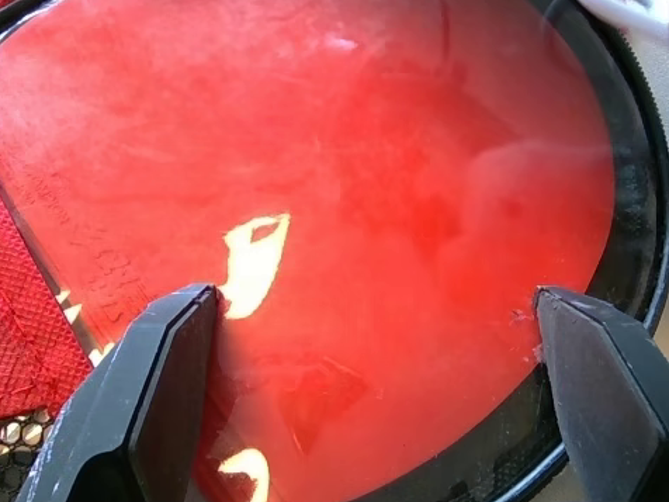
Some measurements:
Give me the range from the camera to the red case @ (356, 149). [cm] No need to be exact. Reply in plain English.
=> The red case @ (356, 149) lies at roughly 14 centimeters from the camera.
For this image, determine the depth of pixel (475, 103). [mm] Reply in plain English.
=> From the lens, pixel (475, 103) is about 150 millimeters away.
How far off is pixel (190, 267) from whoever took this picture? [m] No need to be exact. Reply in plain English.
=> The z-distance from the camera to pixel (190, 267) is 0.12 meters.
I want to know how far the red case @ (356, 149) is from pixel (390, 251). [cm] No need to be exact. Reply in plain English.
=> Measured point to point, the red case @ (356, 149) and pixel (390, 251) are 3 centimeters apart.
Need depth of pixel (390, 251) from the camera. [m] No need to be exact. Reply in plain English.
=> From where the picture was taken, pixel (390, 251) is about 0.13 meters away.
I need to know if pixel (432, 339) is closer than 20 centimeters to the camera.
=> yes
